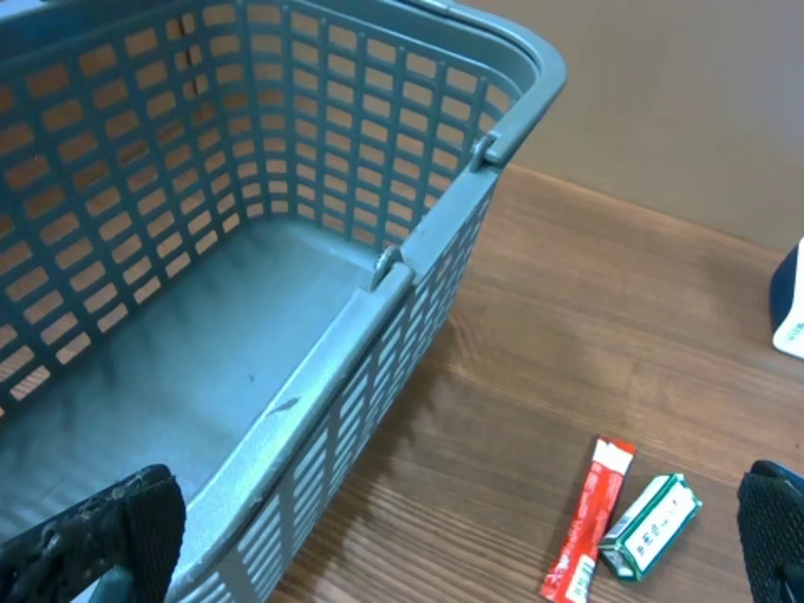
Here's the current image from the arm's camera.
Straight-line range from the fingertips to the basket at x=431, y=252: 5.3 in.
